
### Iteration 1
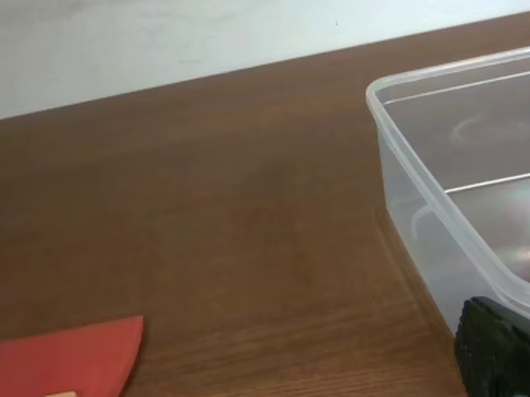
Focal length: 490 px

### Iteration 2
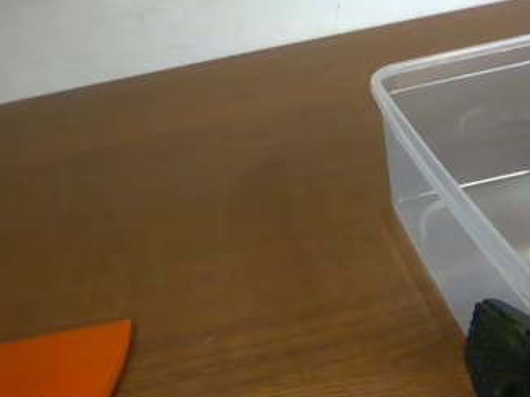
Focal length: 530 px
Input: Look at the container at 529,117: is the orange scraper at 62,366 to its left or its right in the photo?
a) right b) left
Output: b)
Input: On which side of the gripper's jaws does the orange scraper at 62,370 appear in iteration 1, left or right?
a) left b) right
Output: a)
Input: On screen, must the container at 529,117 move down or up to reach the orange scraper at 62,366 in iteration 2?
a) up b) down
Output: b)
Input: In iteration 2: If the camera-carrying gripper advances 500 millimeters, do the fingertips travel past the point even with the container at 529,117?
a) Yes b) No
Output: a)
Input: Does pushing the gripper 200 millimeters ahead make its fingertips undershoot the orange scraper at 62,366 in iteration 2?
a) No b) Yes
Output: a)
